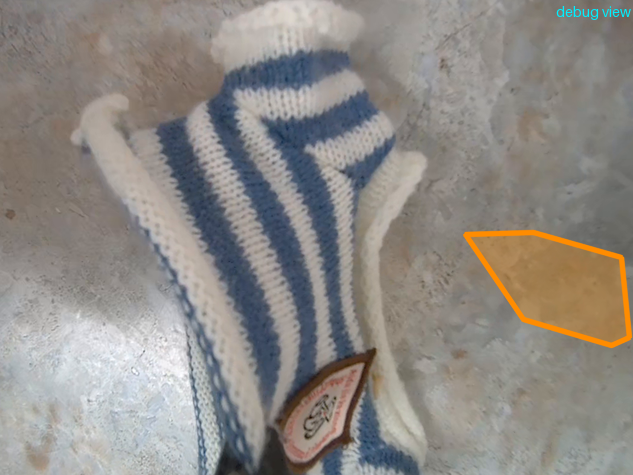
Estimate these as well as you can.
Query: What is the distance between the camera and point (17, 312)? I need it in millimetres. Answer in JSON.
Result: {"result_mm": 143}
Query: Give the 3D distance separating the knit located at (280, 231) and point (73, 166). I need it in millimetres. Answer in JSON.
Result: {"result_mm": 91}
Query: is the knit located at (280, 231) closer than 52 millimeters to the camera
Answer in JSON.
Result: {"result": false}
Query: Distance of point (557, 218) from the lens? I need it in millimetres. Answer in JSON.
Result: {"result_mm": 158}
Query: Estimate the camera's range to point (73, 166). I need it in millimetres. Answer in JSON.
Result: {"result_mm": 137}
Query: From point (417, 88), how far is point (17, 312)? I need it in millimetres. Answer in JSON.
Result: {"result_mm": 169}
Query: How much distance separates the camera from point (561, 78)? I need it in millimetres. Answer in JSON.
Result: {"result_mm": 150}
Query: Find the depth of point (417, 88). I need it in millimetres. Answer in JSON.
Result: {"result_mm": 146}
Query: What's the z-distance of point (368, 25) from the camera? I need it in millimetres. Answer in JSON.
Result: {"result_mm": 140}
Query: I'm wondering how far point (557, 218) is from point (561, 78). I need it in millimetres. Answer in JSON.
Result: {"result_mm": 44}
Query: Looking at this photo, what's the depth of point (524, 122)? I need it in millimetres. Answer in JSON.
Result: {"result_mm": 152}
